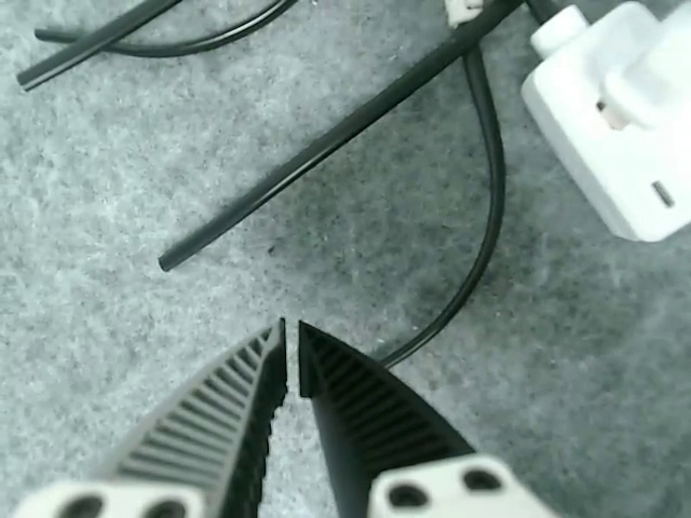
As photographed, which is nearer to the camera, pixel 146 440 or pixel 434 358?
pixel 146 440

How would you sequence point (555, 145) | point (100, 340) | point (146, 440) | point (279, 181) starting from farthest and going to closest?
1. point (100, 340)
2. point (279, 181)
3. point (555, 145)
4. point (146, 440)

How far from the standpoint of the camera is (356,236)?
0.476ft

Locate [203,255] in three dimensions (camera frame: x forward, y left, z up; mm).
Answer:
(157, 45, 1)

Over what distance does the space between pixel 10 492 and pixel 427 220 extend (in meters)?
0.184

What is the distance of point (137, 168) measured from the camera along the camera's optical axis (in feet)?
0.521

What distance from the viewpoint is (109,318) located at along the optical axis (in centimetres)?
16.6

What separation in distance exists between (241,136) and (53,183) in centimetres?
7.0

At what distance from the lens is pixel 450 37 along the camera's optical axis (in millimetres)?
131

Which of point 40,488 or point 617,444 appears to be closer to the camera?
point 617,444

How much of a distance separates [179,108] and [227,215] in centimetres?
3.7

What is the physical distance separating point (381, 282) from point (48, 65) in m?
0.111

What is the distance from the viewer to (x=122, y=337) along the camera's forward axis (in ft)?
0.544

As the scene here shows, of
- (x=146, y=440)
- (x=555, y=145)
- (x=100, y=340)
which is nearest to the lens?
(x=146, y=440)

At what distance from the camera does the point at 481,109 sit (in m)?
0.132

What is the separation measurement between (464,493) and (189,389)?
0.185ft

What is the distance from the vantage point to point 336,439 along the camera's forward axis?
0.087 m

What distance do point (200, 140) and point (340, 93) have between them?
4.7 cm

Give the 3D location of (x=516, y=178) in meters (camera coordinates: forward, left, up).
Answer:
(0.134, -0.048, 0.022)

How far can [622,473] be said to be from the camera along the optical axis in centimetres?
13.5

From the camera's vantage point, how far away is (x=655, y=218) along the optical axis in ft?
0.359

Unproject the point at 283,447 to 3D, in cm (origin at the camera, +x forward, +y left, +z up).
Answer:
(15.6, 1.9, -6.0)

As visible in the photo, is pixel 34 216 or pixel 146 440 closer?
pixel 146 440
